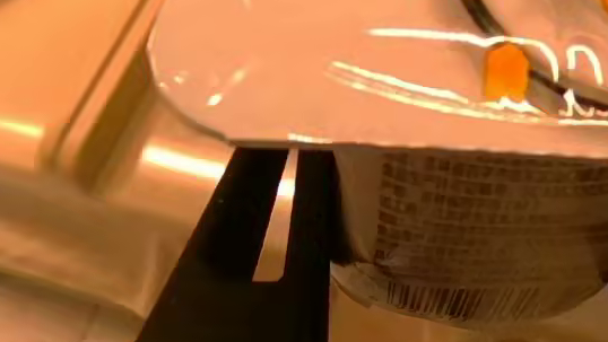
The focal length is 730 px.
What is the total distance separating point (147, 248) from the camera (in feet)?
3.22

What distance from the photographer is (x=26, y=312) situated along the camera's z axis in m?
1.57

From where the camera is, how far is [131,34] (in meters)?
0.51

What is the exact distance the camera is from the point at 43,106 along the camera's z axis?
0.54 meters

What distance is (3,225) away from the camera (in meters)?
1.14

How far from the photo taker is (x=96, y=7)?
56.9cm

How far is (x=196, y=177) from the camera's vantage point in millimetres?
476

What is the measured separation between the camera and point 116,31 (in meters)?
0.55

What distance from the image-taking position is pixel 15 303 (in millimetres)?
1586
